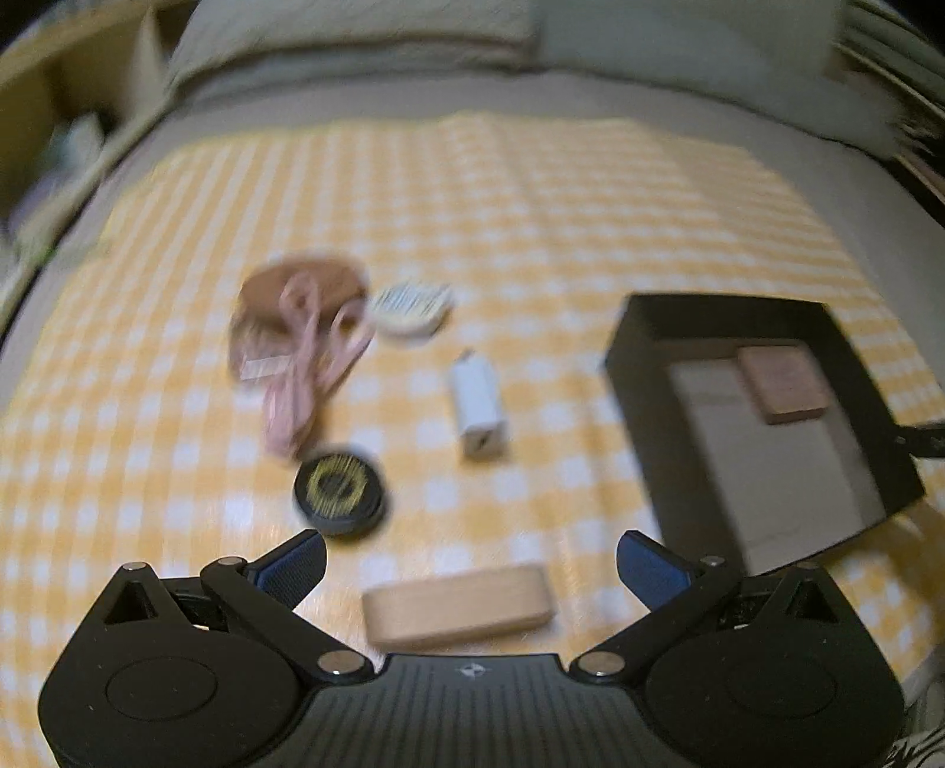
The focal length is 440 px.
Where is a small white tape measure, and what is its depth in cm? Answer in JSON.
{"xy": [405, 308], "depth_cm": 30.0}
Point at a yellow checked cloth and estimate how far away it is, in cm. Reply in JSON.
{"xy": [129, 438], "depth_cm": 23.1}
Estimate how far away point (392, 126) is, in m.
0.491
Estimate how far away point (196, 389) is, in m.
0.259
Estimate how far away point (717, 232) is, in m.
0.400
